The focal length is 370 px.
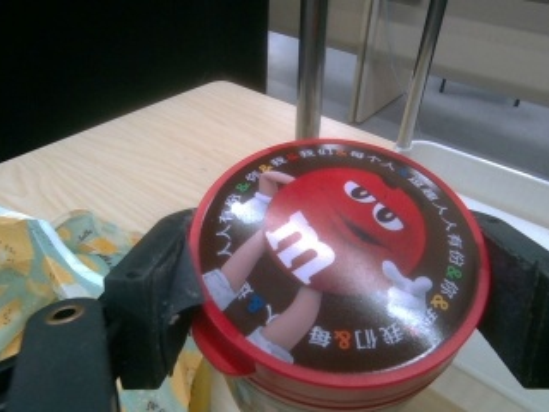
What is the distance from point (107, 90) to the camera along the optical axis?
1080 millimetres

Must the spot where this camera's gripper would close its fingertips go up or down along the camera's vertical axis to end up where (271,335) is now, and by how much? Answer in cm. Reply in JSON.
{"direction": "down", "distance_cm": 1.7}

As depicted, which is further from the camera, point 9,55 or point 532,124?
point 532,124

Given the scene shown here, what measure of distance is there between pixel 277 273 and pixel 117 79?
118.0cm

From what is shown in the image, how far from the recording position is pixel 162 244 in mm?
78

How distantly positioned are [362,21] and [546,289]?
1757 mm

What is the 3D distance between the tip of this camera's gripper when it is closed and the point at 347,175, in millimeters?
24

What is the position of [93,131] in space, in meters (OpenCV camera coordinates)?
(-0.240, -0.099, 0.507)

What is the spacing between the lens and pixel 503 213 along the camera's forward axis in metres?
0.327

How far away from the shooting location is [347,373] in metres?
0.064

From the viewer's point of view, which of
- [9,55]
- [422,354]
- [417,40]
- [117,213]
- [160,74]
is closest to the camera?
[422,354]

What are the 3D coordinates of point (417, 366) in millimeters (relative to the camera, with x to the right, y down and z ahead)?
(26, 29, 65)

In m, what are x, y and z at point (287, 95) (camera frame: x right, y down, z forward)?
(0.075, -0.623, 2.098)

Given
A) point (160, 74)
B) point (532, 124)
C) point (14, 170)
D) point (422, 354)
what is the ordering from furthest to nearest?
point (532, 124) > point (160, 74) > point (14, 170) > point (422, 354)

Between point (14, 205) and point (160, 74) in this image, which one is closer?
point (14, 205)

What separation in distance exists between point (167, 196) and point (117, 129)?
0.564 ft

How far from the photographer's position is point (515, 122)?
1.920 meters

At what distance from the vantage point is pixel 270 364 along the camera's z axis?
0.065m

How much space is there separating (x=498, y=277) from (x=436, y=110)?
2.181 m

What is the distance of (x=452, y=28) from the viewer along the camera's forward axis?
1.450m

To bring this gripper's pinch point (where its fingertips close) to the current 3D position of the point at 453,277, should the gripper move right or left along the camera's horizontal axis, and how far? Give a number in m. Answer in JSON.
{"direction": "right", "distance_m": 0.023}

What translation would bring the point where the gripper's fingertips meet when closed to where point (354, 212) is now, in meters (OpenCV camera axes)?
(0.004, -0.005, -0.026)

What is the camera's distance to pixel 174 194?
40.5cm

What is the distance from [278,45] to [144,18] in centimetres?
180.9

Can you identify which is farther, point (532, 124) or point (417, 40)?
point (532, 124)

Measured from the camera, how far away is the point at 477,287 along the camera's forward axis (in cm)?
7.5

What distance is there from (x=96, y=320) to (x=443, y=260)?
0.221ft
